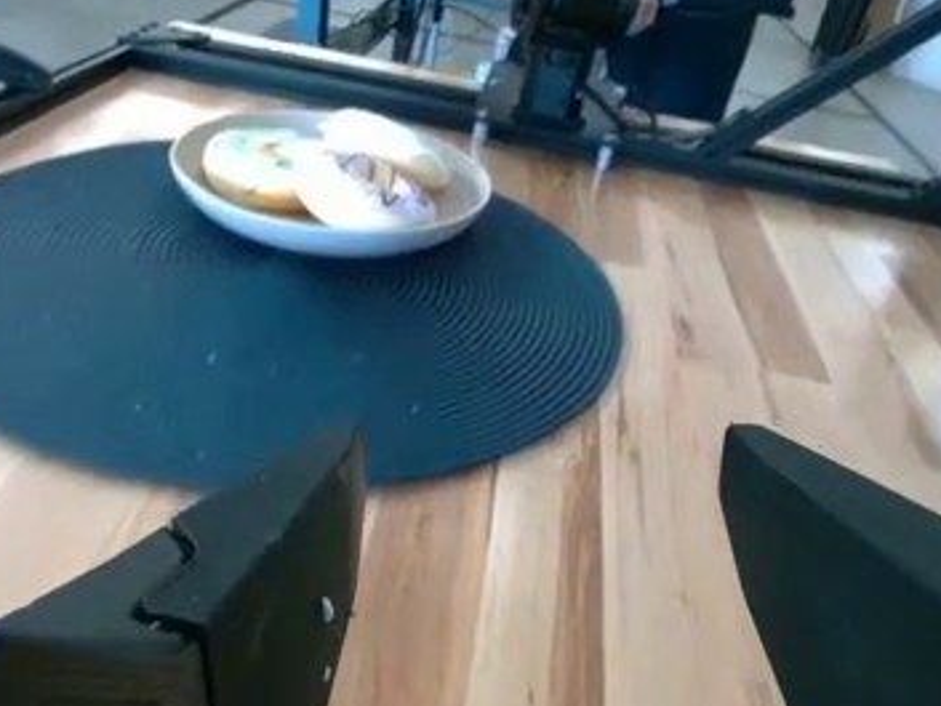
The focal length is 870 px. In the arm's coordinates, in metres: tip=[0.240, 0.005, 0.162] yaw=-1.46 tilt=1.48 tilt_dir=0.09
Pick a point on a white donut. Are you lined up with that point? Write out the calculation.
White donut: pixel (361, 198)
Spot straight below the gripper: below the image
Gap right in the image ≈ -0.063 m
Gap up in the image ≈ 0.365 m
Image right, in the arm's axes = (cos(yaw), sin(yaw)) = (cos(-1.46), sin(-1.46)) = (0.111, -0.994)
Image up, in the arm's axes = (-sin(yaw), cos(yaw)) = (0.994, 0.111)
Move = gap right * image right + gap up * image up = -0.063 * (0.111, -0.994) + 0.365 * (0.994, 0.111) = (0.356, 0.103) m
Target = tip + move = (0.240, 0.005) + (0.356, 0.103) = (0.596, 0.108) m
Distance to move = sqrt(0.356^2 + 0.103^2) = 0.371 m
Lined up (within 0.02 m)? 0.371 >= 0.02, so no
